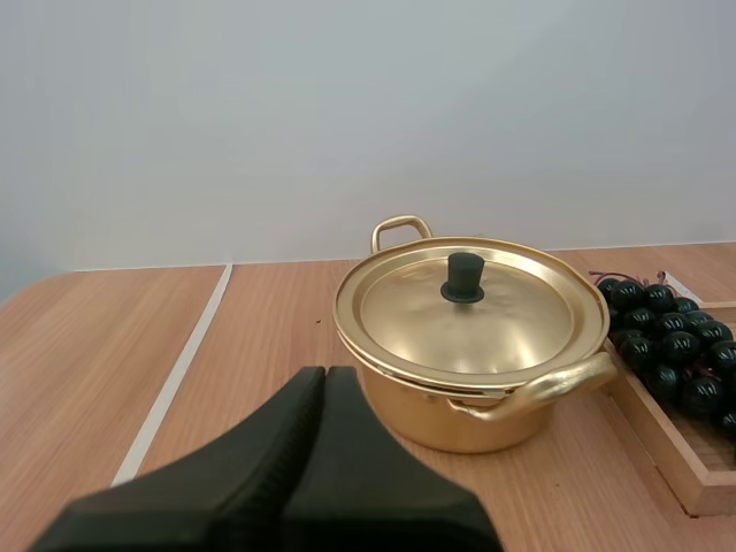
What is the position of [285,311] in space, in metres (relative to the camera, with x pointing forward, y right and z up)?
(0.415, -0.084, -0.033)

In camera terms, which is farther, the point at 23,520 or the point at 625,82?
the point at 625,82

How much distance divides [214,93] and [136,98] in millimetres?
73

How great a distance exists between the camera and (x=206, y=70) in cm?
39.8

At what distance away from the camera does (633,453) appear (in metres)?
0.266

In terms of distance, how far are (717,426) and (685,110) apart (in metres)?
0.321

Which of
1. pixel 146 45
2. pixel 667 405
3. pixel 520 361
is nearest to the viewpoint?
pixel 520 361

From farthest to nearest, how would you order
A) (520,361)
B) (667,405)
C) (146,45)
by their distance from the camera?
(146,45) > (667,405) > (520,361)

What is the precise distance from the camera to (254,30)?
382mm

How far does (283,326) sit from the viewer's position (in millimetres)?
395

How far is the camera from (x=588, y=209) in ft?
1.568

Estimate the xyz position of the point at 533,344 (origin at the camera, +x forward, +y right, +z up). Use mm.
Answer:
(248, 87, -39)

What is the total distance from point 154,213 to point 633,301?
0.449 m

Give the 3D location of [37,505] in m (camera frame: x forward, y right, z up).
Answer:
(0.251, -0.191, -0.130)

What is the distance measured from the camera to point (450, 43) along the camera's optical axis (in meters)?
0.392

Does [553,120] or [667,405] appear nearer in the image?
[667,405]

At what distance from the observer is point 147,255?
0.490 meters

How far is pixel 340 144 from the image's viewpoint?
1.428ft

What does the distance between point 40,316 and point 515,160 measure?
1.587 ft

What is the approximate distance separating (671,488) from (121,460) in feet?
1.061

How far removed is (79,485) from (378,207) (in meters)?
0.337

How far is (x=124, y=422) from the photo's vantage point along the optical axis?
0.989 ft

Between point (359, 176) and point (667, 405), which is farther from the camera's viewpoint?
point (359, 176)
